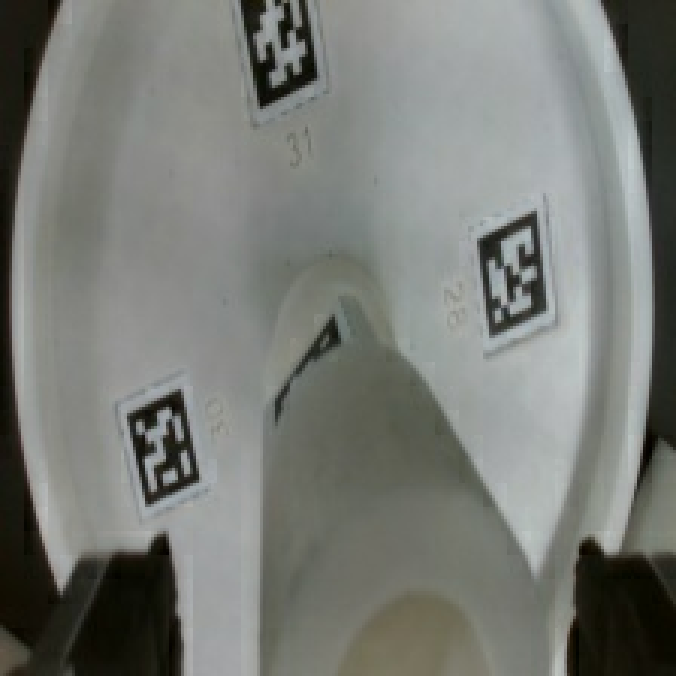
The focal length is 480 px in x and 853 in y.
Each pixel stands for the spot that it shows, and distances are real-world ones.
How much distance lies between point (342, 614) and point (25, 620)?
0.538ft

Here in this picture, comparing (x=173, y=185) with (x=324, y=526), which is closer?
(x=324, y=526)

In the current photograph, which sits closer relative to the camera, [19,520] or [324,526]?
[324,526]

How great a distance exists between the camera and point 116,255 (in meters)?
0.157

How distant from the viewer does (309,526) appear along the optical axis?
0.075 meters

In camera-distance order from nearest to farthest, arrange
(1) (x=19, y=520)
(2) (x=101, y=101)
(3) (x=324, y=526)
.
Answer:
1. (3) (x=324, y=526)
2. (2) (x=101, y=101)
3. (1) (x=19, y=520)

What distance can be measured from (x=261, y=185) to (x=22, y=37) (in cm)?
7.7

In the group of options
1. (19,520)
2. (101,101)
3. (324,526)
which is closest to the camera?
(324,526)

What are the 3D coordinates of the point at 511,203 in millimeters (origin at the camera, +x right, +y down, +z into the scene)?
(56, -24, 159)

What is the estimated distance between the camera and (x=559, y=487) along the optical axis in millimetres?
173

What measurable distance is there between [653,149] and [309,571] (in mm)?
153

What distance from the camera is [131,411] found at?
16.4 centimetres

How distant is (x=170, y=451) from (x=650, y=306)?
6.48 inches

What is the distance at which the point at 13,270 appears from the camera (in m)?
0.149

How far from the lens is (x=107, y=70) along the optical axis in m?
0.146

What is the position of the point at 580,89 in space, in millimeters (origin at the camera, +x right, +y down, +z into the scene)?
(76, -44, 153)

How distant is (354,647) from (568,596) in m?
0.142

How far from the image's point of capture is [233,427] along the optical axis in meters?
0.166

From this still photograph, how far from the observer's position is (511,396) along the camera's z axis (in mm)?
168

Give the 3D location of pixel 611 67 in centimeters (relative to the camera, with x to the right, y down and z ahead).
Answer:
(8.3, -4.6, 14.8)

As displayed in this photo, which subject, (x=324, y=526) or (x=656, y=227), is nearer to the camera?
(x=324, y=526)

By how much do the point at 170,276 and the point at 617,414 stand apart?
0.510 ft

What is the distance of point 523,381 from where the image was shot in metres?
0.167
